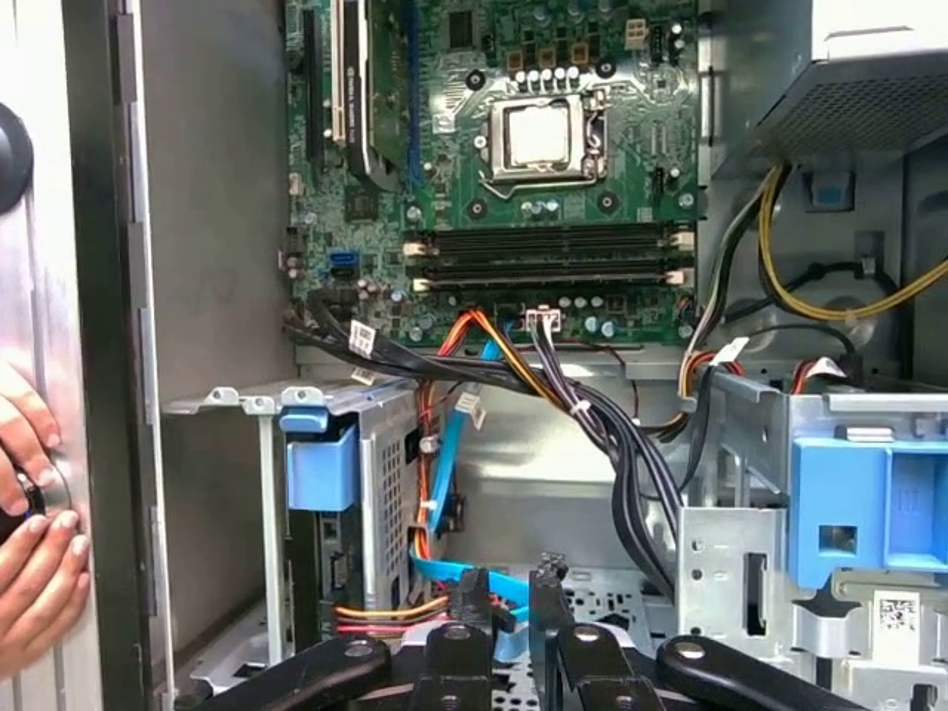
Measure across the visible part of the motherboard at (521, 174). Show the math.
Physical size ≈ 24.0 cm
Edge pixels: (289, 174), (696, 174)
Size in pixels = 696 − 289 = 407 px
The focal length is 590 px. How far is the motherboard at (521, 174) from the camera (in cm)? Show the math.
Distance from the camera = focal length × physical size / size in pixels = 590 × 24.0 / 407 = 34.8 cm
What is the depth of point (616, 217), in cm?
33.1
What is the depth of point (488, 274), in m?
0.337
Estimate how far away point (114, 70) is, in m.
0.211
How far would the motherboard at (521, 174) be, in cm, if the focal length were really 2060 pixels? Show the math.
Distance from the camera = focal length × physical size / size in pixels = 2060 × 24.0 / 407 = 121.5 cm
